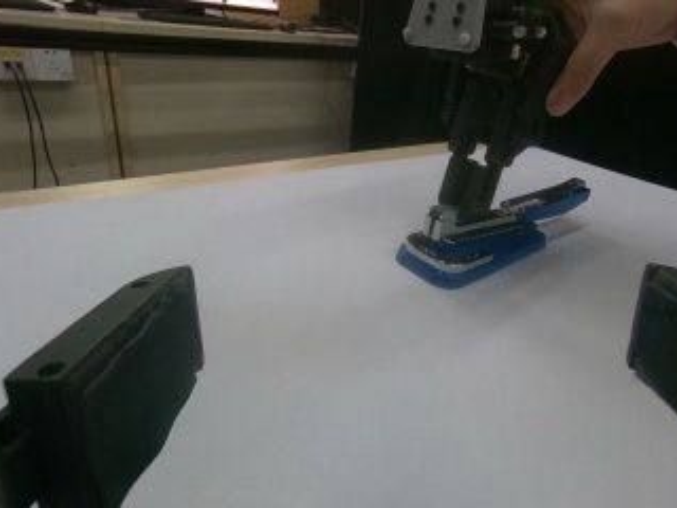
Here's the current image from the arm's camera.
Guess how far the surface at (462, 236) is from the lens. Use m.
approx. 0.319 m
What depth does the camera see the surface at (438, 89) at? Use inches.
approx. 49.6 in
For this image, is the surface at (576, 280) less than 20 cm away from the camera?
no
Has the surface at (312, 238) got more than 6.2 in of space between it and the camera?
yes
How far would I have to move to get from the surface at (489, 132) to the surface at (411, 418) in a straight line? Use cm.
approx. 19.7 cm
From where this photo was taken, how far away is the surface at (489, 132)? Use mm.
approx. 303 mm
